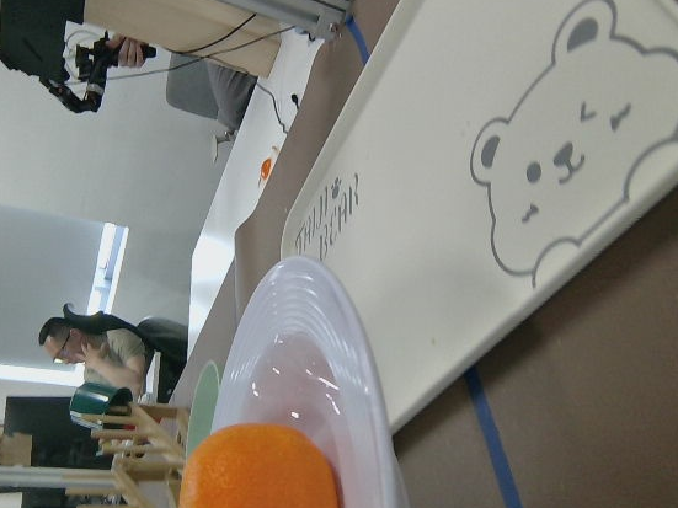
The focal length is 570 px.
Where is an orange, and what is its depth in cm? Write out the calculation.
Location: (259, 485)
Endpoints: (182, 483), (335, 483)
Size in pixels = 335 - 182 = 153 px
Real size ≈ 5.4 cm
Depth = focal length * real size / size in pixels = 570 * 5.4 / 153 = 20.1 cm
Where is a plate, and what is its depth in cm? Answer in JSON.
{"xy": [299, 368], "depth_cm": 24.0}
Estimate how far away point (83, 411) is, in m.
0.854
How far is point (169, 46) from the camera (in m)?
1.200
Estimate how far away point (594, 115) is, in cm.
24.2
